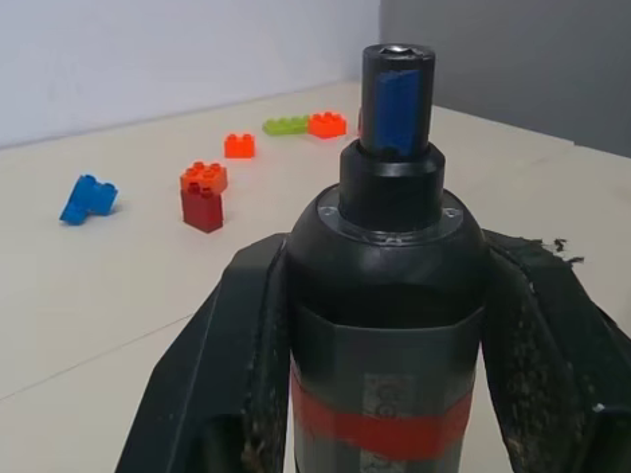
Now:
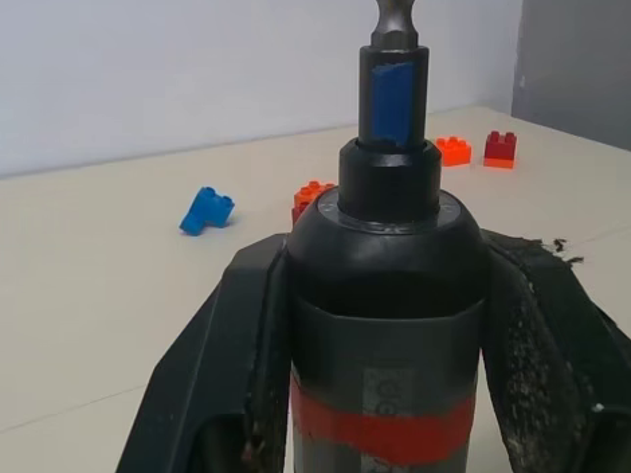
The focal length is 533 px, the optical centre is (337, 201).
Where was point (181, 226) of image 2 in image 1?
[62, 217]
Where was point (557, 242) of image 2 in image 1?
hidden
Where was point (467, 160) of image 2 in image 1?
[343, 132]
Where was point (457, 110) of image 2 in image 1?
[329, 86]
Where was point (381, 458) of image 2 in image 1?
moved
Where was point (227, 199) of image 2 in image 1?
[109, 186]
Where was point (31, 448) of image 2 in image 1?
out of view
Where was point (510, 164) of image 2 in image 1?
hidden
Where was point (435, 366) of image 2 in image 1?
on the gripper
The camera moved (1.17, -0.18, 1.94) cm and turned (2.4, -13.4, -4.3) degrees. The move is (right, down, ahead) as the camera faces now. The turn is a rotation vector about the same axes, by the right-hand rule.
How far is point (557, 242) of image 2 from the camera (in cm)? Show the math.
Same point in image 1: hidden, so can't triangulate
Depth by eye ≈ 40.4 cm
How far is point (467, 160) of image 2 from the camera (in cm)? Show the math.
Same point in image 1: (343, 132)
Lens distortion: small
Without the rotation = (343, 132) rotated by (-2.4, 13.4, 4.3) degrees = (474, 158)
Disparity in x = 474 − 467 = 7 px, too small to triangulate
Depth by eye ≈ 58.3 cm
